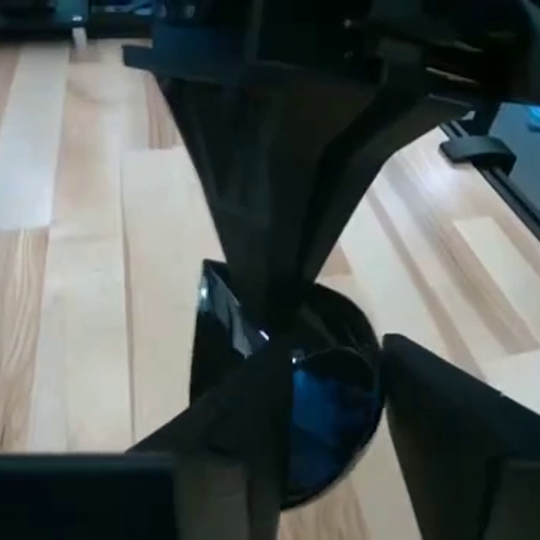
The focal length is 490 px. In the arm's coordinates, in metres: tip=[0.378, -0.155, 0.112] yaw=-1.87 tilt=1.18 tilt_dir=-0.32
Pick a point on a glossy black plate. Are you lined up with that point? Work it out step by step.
Glossy black plate: pixel (323, 398)
Where the gripper would land if lowered vertically: (340, 359)
Gap right in the picture ≈ -0.004 m
Gap up in the picture ≈ -0.010 m
Picture right, in the arm's axes = (cos(yaw), sin(yaw)) = (cos(-1.87), sin(-1.87)) = (-0.295, -0.956)
Picture up, in the arm's axes = (-sin(yaw), cos(yaw)) = (0.956, -0.295)
Move = gap right · picture right + gap up · picture up = -0.004 · (-0.295, -0.956) + (-0.010) · (0.956, -0.295) = (-0.008, 0.007) m
Target = tip + move = (0.378, -0.155) + (-0.008, 0.007) = (0.370, -0.148) m
Distance to move = √((-0.008)² + 0.007²) = 0.011 m
Lined up (within 0.02 m)? 0.011 < 0.02, so yes
